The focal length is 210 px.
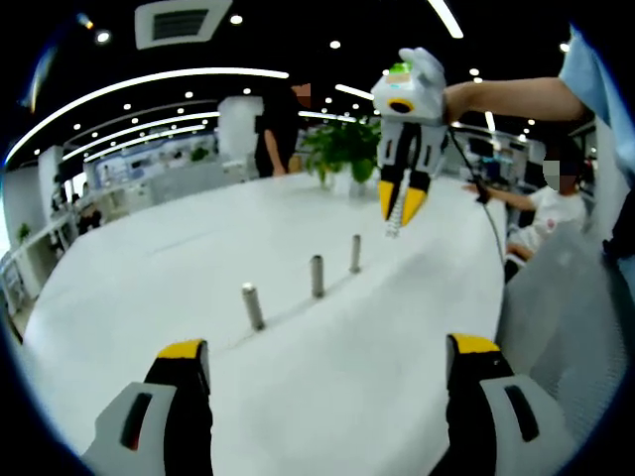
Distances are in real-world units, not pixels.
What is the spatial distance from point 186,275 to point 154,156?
5.688 m

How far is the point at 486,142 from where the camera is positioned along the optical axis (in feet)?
11.123

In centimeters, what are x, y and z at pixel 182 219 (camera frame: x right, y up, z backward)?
(-45.1, 7.5, -56.2)

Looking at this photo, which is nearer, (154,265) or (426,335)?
(426,335)

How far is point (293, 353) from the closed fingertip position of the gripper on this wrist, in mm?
93

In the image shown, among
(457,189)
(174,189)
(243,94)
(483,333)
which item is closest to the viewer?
(483,333)

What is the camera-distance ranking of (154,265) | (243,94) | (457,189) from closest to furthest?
1. (154,265)
2. (457,189)
3. (243,94)

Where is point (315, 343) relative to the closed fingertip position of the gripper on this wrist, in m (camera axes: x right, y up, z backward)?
(-0.012, -0.045, -0.083)

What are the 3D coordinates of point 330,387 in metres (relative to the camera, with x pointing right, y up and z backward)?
(0.007, -0.126, -0.153)

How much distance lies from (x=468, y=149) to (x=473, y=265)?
5244 millimetres

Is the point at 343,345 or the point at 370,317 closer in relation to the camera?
the point at 343,345

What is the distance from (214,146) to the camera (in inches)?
185.00

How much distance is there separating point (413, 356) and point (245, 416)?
166 millimetres

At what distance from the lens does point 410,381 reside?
0.150m

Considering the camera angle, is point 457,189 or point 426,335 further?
point 457,189

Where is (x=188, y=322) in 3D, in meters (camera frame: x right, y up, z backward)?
(-0.168, -0.099, -0.209)

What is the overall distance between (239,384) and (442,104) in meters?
0.336

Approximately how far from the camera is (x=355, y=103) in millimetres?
5000

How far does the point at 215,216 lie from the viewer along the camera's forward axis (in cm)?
56.7

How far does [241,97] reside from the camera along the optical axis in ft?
12.282

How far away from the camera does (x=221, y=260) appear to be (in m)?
0.347

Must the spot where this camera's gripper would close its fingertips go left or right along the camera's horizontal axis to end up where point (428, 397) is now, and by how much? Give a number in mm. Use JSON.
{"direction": "right", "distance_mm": 89}

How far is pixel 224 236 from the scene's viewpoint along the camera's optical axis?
0.440 meters

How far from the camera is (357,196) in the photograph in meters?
0.731

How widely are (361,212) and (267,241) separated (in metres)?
0.283

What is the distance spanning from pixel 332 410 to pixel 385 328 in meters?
0.110

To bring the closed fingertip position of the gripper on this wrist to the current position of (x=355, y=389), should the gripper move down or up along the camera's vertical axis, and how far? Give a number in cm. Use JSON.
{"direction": "down", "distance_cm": 6.8}
